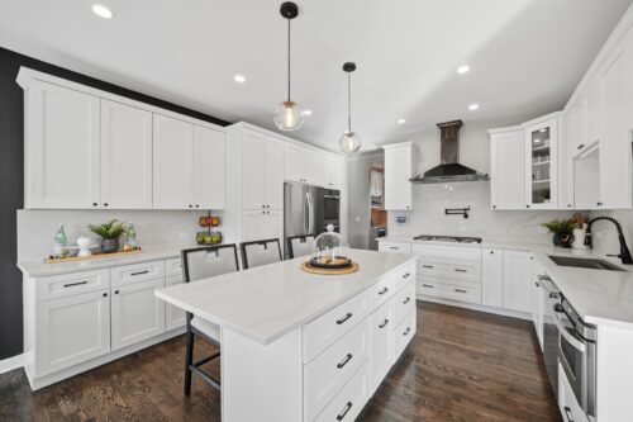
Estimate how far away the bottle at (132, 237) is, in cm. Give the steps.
Edges: (129, 222), (133, 249)
True size ≈ 31.5 cm
Size in the image = sqrt((133 - 129)^2 + (249 - 222)^2) = 27 px
Focal length ≈ 230 px
Distance from the camera = focal length * true size / size in the image = 230 * 31.5 / 27 = 268.3 cm
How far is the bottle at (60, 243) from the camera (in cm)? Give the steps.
Edges: (62, 224), (60, 257)
True size ≈ 31.6 cm
Size in the image = sqrt((62 - 60)^2 + (257 - 224)^2) = 33 px
Distance from the camera = focal length * true size / size in the image = 230 * 31.6 / 33 = 220.2 cm
